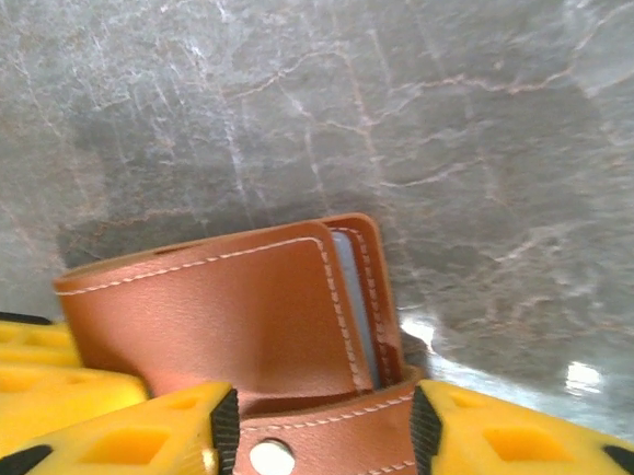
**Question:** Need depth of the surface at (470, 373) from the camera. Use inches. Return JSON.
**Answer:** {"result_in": 4}

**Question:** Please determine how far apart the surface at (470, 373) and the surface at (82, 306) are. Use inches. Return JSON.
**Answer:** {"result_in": 4}

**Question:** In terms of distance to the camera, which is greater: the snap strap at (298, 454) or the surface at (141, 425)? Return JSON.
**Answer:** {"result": "snap strap at (298, 454)"}

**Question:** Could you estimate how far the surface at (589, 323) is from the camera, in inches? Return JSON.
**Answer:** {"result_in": 4}

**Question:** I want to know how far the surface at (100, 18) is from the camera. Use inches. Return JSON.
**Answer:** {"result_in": 4}

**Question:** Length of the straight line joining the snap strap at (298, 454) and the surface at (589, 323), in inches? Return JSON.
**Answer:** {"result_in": 3}

